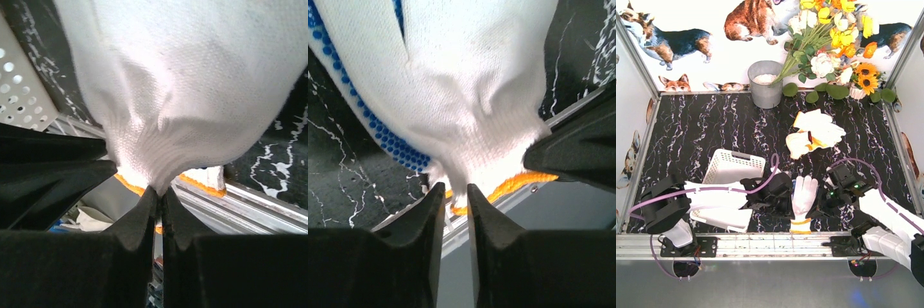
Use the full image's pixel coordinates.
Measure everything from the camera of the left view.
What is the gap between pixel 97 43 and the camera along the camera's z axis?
0.474 ft

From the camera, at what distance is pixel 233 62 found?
10.2 cm

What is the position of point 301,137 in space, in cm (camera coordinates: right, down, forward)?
(7.1, -0.8, 11.7)

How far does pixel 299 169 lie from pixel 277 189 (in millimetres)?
28

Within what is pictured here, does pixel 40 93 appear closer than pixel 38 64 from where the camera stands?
No

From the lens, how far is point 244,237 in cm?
3.2

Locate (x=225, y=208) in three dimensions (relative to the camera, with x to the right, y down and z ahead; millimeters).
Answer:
(65, 50, 227)

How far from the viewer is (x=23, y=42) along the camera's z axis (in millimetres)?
242

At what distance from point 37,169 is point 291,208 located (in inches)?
6.41

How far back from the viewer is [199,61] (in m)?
0.111

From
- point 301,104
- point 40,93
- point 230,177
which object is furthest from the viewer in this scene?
point 40,93

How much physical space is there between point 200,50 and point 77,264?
10.0 centimetres

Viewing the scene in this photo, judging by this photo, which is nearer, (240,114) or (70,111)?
(240,114)

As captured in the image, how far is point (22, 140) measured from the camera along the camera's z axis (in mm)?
154

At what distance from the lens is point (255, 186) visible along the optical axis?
17.0 centimetres

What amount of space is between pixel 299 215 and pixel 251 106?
9.8 cm

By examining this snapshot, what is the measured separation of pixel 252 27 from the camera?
89mm
